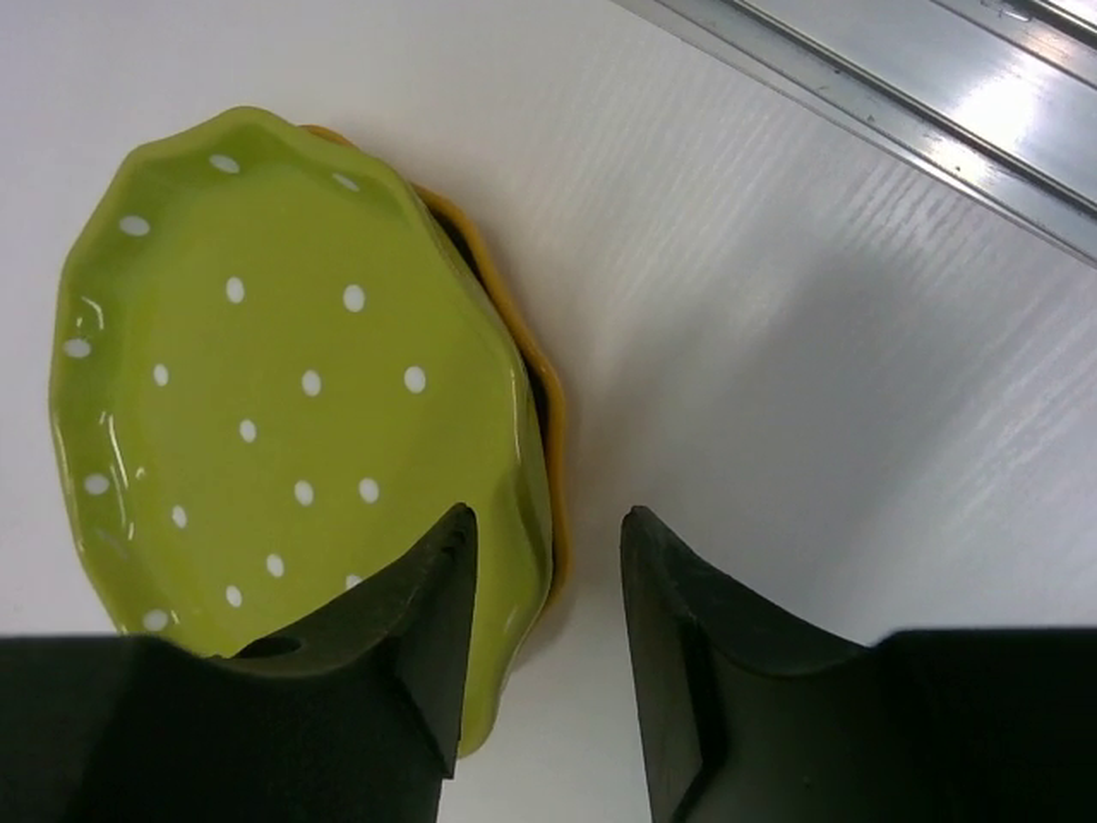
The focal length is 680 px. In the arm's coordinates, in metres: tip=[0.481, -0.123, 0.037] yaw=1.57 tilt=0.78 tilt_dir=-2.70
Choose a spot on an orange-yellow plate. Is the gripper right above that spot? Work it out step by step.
Orange-yellow plate: at (551, 451)
Going straight down, the gripper lands at: (611, 477)
Offset right in the picture ≈ -0.011 m
Offset up in the picture ≈ 0.009 m
Picture right, in the arm's axes = (cos(yaw), sin(yaw)) = (cos(1.57), sin(1.57)) = (0.001, 1.000)
Picture up, in the arm's axes = (-sin(yaw), cos(yaw)) = (-1.000, 0.001)
Move = offset right * picture right + offset up * picture up = -0.011 * (0.001, 1.000) + 0.009 * (-1.000, 0.001) = (-0.009, -0.011) m
Target = tip + move = (0.481, -0.123) + (-0.009, -0.011) = (0.472, -0.134) m
Distance to move = sqrt((-0.009)^2 + (-0.011)^2) = 0.014 m
Lined up (within 0.02 m)? 0.014 < 0.02, so yes
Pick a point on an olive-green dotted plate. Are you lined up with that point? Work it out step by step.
Olive-green dotted plate: at (292, 395)
Going straight down, the gripper lands at: (611, 477)
Offset right in the picture ≈ -0.086 m
Offset up in the picture ≈ 0.023 m
Picture right, in the arm's axes = (cos(yaw), sin(yaw)) = (cos(1.57), sin(1.57)) = (0.001, 1.000)
Picture up, in the arm's axes = (-sin(yaw), cos(yaw)) = (-1.000, 0.001)
Move = offset right * picture right + offset up * picture up = -0.086 * (0.001, 1.000) + 0.023 * (-1.000, 0.001) = (-0.023, -0.086) m
Target = tip + move = (0.481, -0.123) + (-0.023, -0.086) = (0.458, -0.209) m
Distance to move = sqrt((-0.023)^2 + (-0.086)^2) = 0.089 m
Lined up (within 0.02 m)? 0.089 >= 0.02, so no
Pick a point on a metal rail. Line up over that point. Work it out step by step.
Metal rail: at (892, 103)
Going straight down, the gripper lands at: (611, 477)
Offset right in the picture ≈ 0.067 m
Offset up in the picture ≈ 0.093 m
Picture right, in the arm's axes = (cos(yaw), sin(yaw)) = (cos(1.57), sin(1.57)) = (0.001, 1.000)
Picture up, in the arm's axes = (-sin(yaw), cos(yaw)) = (-1.000, 0.001)
Move = offset right * picture right + offset up * picture up = 0.067 * (0.001, 1.000) + 0.093 * (-1.000, 0.001) = (-0.093, 0.067) m
Target = tip + move = (0.481, -0.123) + (-0.093, 0.067) = (0.388, -0.056) m
Distance to move = sqrt((-0.093)^2 + 0.067^2) = 0.115 m
Lined up to begin with (within 0.02 m)? 0.115 >= 0.02, so no
